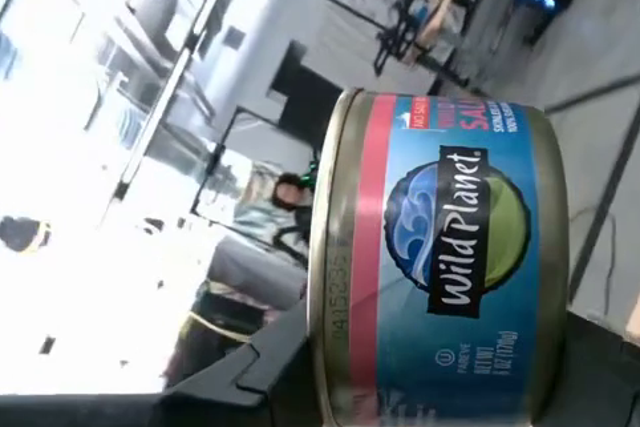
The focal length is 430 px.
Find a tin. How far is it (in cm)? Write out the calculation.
Position in the image: (441, 238)
Endpoints: (309, 256), (568, 271)
Apparent span = sqrt((568 - 309)^2 + (271 - 256)^2) = 259 px
Real span: about 4.7 cm
Distance from the camera = focal length * real span / apparent span = 430 * 4.7 / 259 = 7.8 cm
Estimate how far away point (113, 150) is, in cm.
367.3
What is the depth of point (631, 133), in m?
2.01
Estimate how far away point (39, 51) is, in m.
3.17
